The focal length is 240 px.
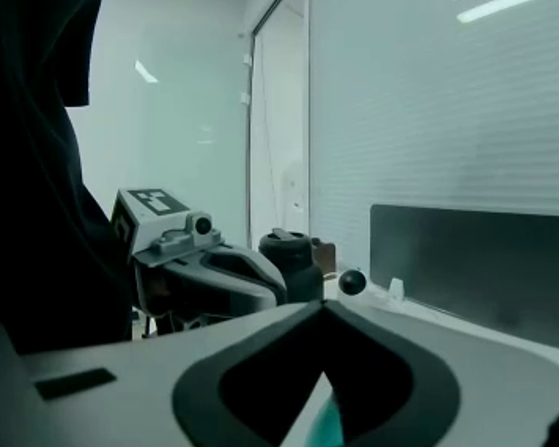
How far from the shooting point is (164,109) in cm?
157.7

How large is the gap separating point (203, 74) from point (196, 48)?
24.8 cm

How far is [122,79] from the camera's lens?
1433mm

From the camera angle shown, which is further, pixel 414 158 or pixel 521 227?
pixel 414 158

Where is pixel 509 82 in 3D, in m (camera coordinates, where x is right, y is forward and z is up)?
(0.437, 0.274, 0.261)

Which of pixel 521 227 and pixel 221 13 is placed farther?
pixel 221 13

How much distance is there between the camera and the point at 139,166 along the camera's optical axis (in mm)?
1584

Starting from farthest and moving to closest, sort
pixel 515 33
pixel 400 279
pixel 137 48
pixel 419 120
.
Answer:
pixel 137 48 → pixel 400 279 → pixel 419 120 → pixel 515 33

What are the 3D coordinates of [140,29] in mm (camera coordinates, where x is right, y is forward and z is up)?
(-1157, 1393, 1443)

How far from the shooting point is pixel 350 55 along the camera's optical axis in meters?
0.658

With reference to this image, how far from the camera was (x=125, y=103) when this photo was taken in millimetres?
1474

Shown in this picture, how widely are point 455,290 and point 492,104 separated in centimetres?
40.5

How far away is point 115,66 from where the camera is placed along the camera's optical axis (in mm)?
1397

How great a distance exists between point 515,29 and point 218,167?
1.789 meters

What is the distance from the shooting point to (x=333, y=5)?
27.23 inches

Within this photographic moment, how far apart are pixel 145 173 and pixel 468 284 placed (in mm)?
1869

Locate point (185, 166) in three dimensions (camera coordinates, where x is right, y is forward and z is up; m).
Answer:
(-0.701, 1.685, 0.404)

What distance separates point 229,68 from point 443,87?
5.812 ft

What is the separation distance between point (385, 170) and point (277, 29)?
1.534 metres

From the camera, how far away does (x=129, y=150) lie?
5.070ft

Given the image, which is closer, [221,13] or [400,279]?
[400,279]

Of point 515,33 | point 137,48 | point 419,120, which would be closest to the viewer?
point 515,33

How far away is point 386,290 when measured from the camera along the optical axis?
0.608 m
